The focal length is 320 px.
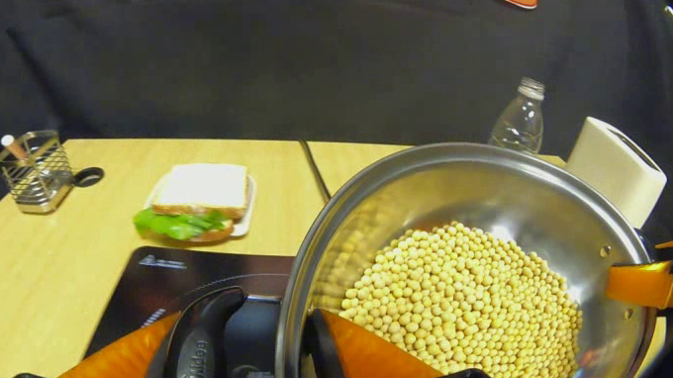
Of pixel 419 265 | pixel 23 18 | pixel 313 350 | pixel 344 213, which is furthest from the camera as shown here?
pixel 23 18

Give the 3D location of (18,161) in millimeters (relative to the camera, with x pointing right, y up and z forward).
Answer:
(-389, 34, 244)

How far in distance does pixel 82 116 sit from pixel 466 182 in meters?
0.721

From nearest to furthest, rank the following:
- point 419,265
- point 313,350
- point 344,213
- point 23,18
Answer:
point 313,350 → point 344,213 → point 419,265 → point 23,18

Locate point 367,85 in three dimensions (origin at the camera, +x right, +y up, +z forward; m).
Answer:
(0.070, 0.224, 0.590)

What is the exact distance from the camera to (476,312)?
18.6cm

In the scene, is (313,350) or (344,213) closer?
(313,350)

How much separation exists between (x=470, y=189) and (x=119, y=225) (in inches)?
15.45

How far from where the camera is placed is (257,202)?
413mm

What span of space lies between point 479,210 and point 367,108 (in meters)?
0.430

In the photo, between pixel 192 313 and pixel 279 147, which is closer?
pixel 192 313

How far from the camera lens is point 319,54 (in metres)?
0.528

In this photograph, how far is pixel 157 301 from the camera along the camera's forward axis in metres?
0.212

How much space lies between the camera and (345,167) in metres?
0.532

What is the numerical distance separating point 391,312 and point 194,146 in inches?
19.25

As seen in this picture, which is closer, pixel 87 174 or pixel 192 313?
pixel 192 313

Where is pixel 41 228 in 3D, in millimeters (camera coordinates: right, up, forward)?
(-381, -70, 281)

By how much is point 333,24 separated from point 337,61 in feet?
0.266

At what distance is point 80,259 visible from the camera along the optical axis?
0.875 feet

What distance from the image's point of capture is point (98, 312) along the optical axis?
0.732 feet

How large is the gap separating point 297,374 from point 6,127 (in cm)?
79.0

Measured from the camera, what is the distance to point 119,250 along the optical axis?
295 mm

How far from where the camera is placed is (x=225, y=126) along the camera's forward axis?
1.935 ft
